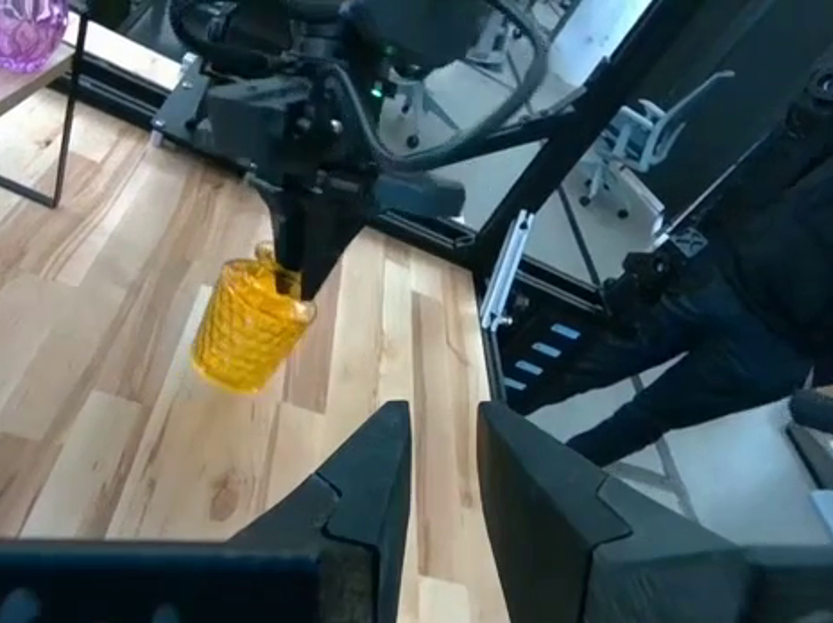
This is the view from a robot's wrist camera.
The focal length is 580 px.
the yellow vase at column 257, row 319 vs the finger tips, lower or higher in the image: higher
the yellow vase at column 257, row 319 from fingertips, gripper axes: 10.4 centimeters left; 7.0 centimeters down; 26.4 centimeters forward
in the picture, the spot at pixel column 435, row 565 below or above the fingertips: below
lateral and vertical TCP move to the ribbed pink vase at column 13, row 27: 24.5 centimeters left; 10.8 centimeters up
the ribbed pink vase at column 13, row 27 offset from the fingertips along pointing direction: 29.2 centimeters
